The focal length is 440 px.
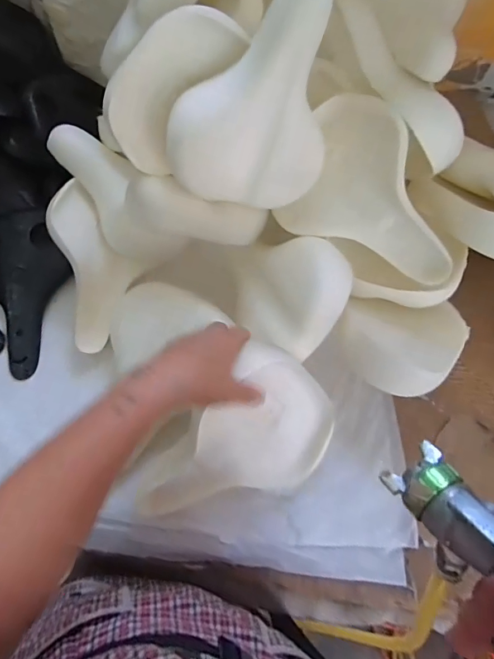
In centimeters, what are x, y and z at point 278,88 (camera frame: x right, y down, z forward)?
(3.2, -25.5, 42.5)

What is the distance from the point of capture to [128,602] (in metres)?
0.46

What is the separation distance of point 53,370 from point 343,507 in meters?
0.43

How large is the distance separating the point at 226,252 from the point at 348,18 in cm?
32.6

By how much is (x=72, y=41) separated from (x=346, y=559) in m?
0.90

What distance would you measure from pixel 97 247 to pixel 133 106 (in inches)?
8.63

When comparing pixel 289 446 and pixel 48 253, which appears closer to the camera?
pixel 289 446

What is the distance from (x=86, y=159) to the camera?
1.882 ft

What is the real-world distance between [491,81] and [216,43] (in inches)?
23.75

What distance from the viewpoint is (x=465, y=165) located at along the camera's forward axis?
20.94 inches

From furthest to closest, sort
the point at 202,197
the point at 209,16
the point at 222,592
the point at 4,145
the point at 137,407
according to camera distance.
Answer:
the point at 222,592
the point at 4,145
the point at 202,197
the point at 209,16
the point at 137,407

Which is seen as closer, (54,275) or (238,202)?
(238,202)

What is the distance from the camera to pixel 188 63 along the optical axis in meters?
0.42

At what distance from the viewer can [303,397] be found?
54.5 centimetres

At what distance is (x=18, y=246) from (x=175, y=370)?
383 mm

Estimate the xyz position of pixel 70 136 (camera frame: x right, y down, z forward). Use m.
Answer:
(-0.256, -0.277, 0.569)

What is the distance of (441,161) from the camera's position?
1.744ft

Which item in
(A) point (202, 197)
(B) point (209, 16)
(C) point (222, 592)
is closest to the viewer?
(B) point (209, 16)

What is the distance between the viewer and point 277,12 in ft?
1.25

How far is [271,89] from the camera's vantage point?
1.399 ft

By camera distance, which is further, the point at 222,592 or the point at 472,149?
the point at 222,592

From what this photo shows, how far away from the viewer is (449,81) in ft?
2.50

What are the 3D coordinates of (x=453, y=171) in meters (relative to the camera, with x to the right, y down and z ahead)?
(0.256, -0.202, 0.544)
